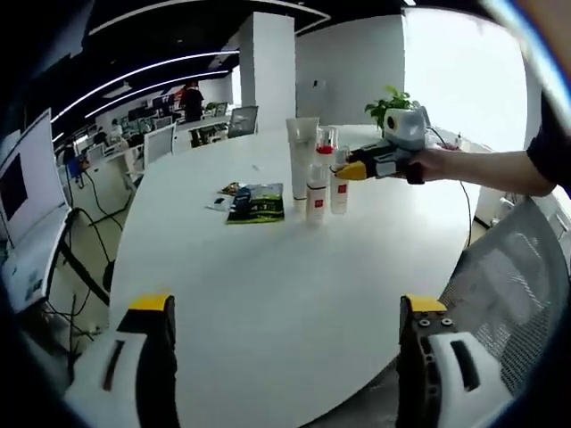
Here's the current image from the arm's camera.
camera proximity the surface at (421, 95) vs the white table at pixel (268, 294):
The white table at pixel (268, 294).
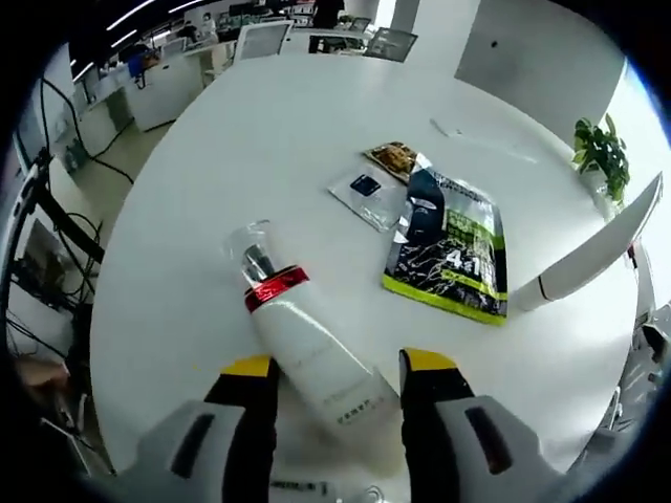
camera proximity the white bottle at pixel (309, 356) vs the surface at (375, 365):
The white bottle at pixel (309, 356).
